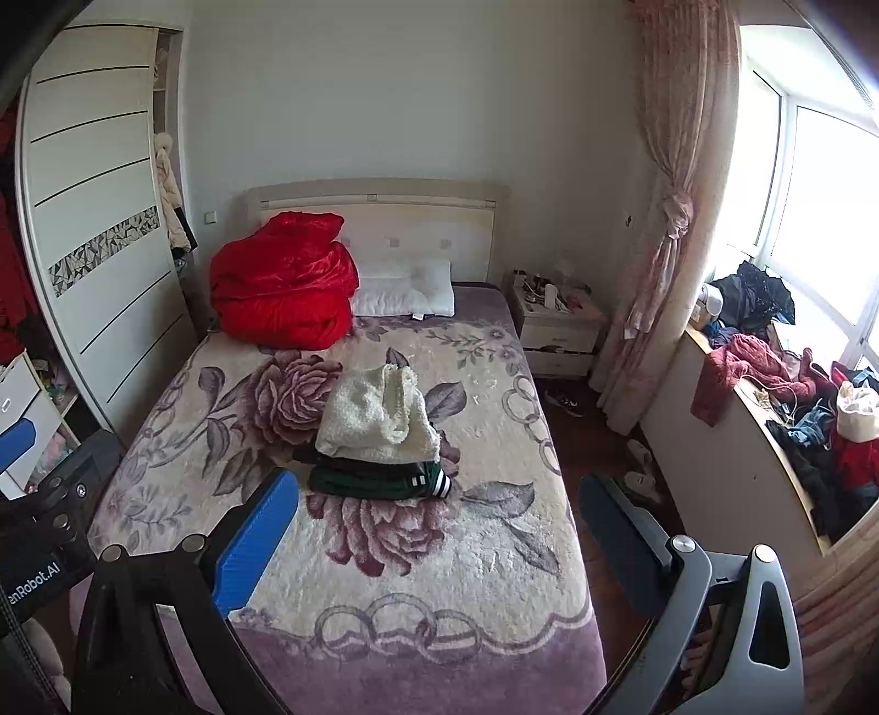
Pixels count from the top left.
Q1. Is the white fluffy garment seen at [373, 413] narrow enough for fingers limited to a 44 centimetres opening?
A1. yes

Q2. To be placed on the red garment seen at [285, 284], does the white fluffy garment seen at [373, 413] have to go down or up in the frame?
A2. up

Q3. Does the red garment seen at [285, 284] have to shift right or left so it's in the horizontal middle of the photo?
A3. right

